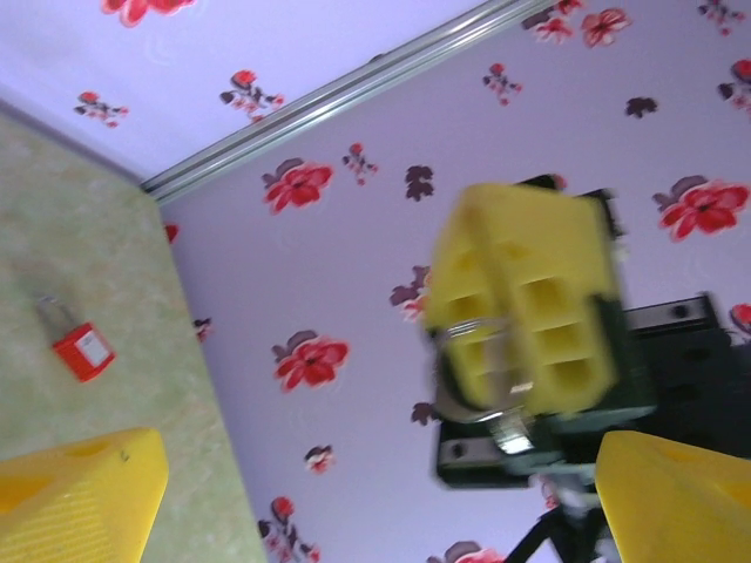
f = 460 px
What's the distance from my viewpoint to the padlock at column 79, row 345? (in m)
0.433 m
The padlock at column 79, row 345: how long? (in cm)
9.3 cm
